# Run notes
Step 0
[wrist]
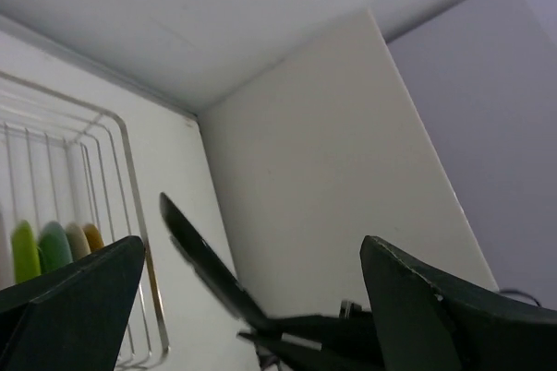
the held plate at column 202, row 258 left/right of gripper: Left.
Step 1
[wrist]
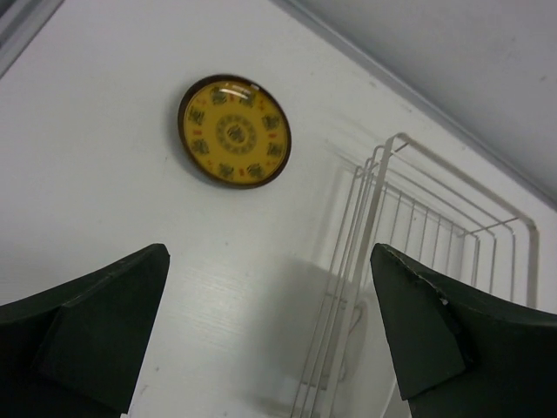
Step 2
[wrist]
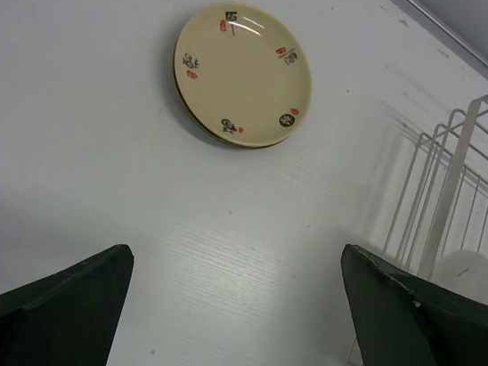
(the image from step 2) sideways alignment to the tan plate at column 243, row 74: 0.1 in right.
